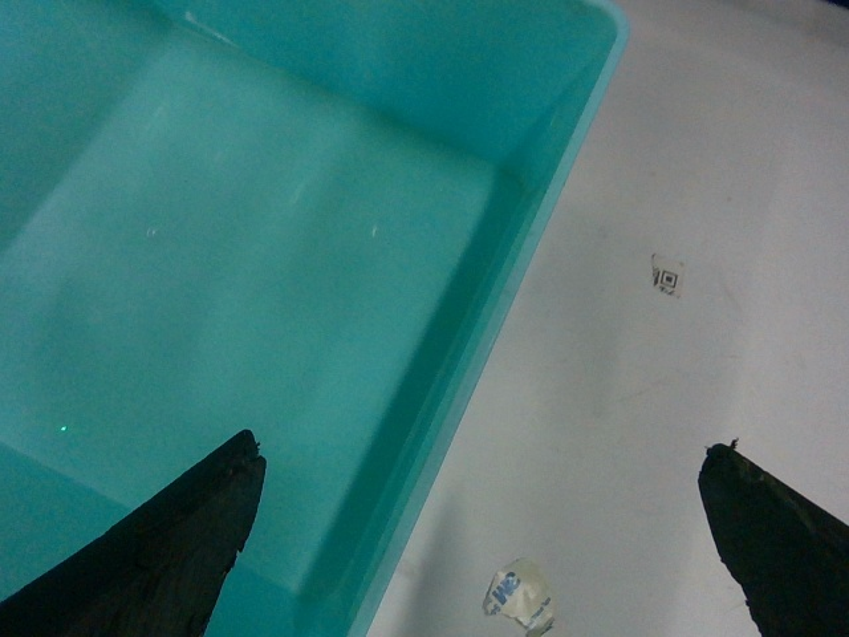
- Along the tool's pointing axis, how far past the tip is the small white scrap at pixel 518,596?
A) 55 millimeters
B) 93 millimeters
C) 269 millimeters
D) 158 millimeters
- A
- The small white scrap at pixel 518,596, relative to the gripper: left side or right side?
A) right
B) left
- A
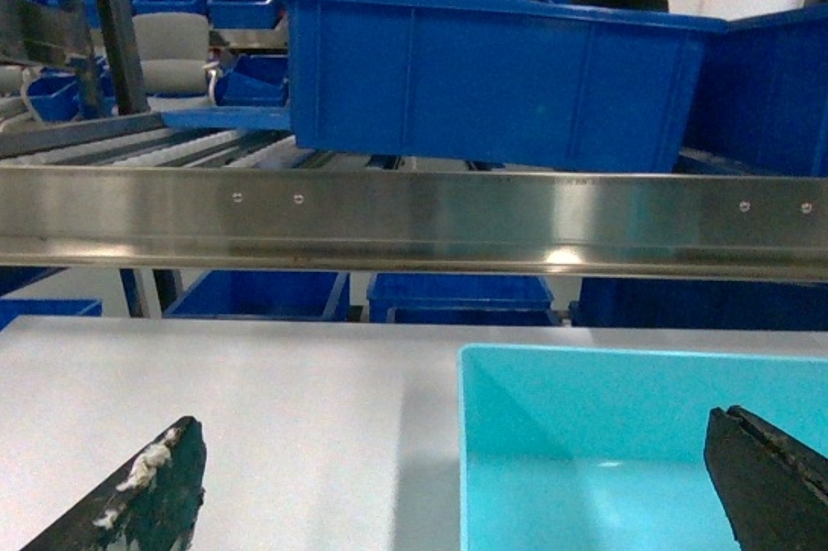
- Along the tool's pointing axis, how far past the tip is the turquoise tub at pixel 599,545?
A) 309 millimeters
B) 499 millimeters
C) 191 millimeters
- C
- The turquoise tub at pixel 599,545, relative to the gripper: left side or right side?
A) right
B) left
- A
